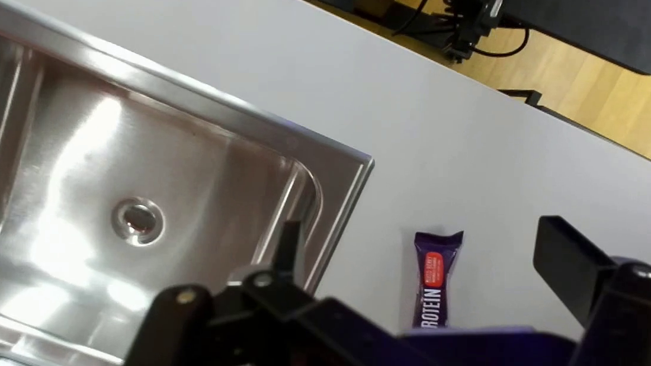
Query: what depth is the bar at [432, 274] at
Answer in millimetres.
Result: 447 mm
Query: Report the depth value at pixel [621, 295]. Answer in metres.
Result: 0.095 m
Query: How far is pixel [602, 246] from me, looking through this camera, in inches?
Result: 18.0 in
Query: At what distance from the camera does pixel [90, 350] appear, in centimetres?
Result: 52.3 cm
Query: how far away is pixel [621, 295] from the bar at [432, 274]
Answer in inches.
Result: 14.2 in
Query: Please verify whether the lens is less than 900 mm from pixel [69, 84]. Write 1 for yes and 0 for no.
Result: 1
